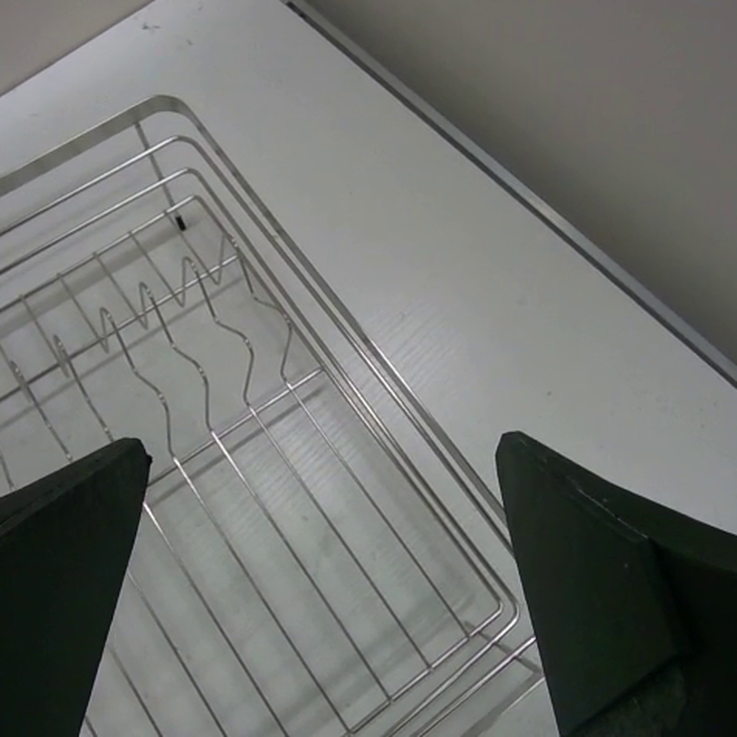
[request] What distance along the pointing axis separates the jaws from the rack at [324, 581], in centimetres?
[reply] Along the gripper's pointing direction, the rack at [324, 581] lies ahead of the fingertips by 6.9 centimetres.
